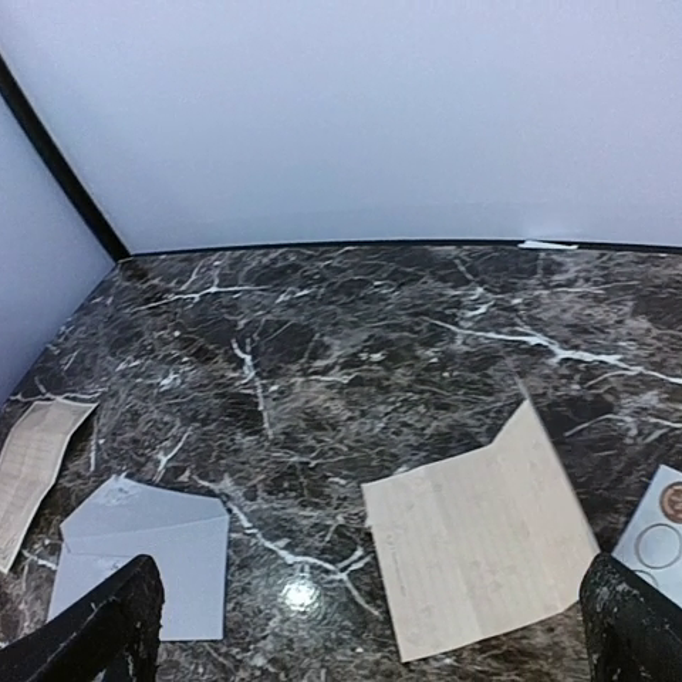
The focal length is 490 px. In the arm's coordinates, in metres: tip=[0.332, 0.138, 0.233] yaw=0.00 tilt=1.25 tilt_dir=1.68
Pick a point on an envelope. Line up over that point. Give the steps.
Envelope: pixel (130, 519)
Where the gripper would land: (481, 677)
Offset right in the picture ≈ -0.312 m
Offset up in the picture ≈ 0.139 m
Picture right, in the arm's axes = (cos(yaw), sin(yaw)) = (cos(0.00), sin(0.00)) = (1.000, 0.000)
Picture up, in the arm's axes = (-sin(yaw), cos(yaw)) = (0.000, 1.000)
Move = offset right × picture right + offset up × picture up = -0.312 × (1.000, 0.000) + 0.139 × (0.000, 1.000) = (-0.312, 0.139) m
Target = tip + move = (0.332, 0.138) + (-0.312, 0.139) = (0.020, 0.277) m
Length of the move = √((-0.312)² + 0.139²) = 0.342 m
Lined up before moving (within 0.02 m)? 0.342 ≥ 0.02, so no
